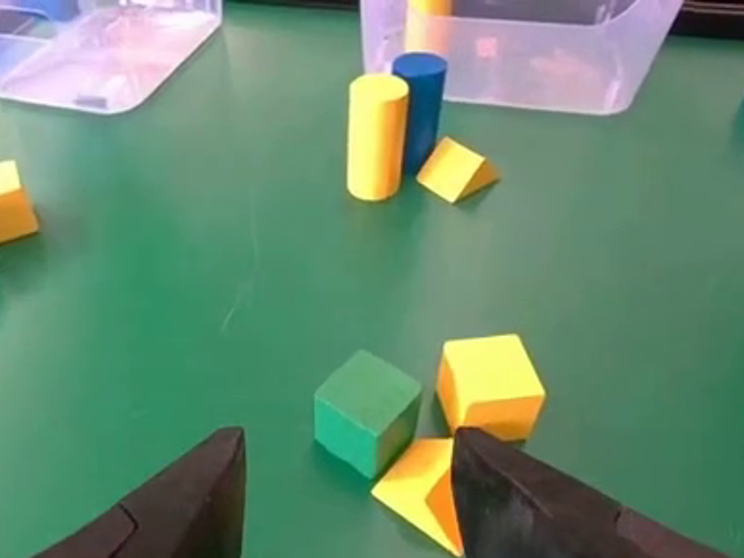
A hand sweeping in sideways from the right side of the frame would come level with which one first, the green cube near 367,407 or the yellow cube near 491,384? the yellow cube
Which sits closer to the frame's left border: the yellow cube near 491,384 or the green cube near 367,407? the green cube
